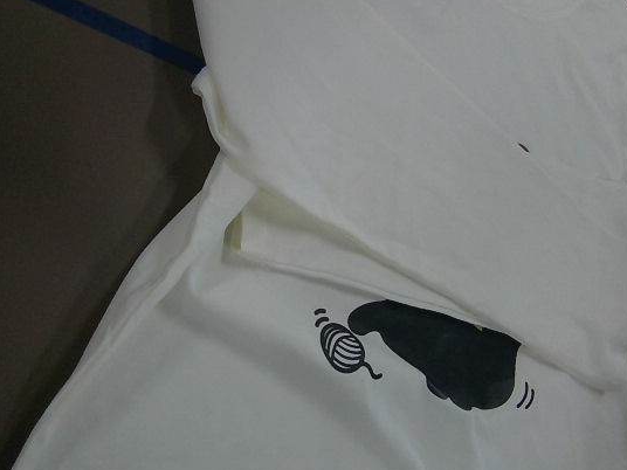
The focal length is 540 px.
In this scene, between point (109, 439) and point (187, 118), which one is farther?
point (187, 118)

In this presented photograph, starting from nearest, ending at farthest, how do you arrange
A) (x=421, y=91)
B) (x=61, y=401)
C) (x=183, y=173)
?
(x=61, y=401) → (x=183, y=173) → (x=421, y=91)

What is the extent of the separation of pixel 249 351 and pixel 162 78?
150 mm

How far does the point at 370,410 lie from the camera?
0.329 metres

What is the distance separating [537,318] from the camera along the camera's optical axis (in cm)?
40.8

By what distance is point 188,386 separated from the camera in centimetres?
27.4

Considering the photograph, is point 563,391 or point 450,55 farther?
point 563,391

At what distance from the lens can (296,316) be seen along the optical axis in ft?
1.011

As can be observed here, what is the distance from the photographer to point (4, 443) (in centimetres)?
23.2

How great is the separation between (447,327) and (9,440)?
0.262 m

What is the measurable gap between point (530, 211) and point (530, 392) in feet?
0.442

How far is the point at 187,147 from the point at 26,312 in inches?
4.39

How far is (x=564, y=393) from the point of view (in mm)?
422

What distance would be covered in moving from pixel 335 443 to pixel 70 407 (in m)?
0.150

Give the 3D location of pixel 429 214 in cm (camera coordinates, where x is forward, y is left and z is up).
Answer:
(36.3, -7.7, 1.3)

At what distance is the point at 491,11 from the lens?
40.9 centimetres

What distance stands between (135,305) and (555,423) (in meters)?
0.329

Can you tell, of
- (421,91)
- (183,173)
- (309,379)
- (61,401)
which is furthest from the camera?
(421,91)

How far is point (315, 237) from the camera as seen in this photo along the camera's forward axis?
317mm

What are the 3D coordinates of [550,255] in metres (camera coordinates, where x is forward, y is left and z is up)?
(0.422, -0.181, -0.016)

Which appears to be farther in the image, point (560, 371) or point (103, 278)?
point (560, 371)

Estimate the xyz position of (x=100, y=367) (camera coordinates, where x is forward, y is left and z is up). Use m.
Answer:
(0.253, 0.101, -0.063)

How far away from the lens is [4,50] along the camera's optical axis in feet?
0.796
